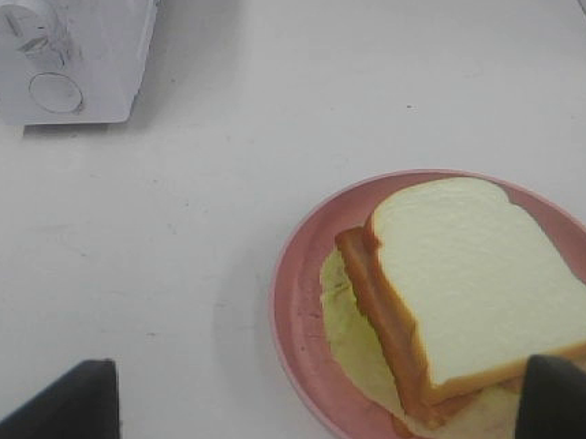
In camera coordinates, the spot at 58,391 has a depth of 10.2 cm.
As far as I can tell, the spot at 555,188 is 48.6 cm from the camera.
Of the pair the spot at 379,134 and the spot at 512,25, the one farther out is the spot at 512,25.
The spot at 297,132 is at a depth of 53.5 cm.
The 3D distance between the spot at 58,391 and the spot at 577,391 comes to 7.7 cm.
Between the spot at 179,146 and the spot at 577,391, the one lying at greater depth is the spot at 179,146.
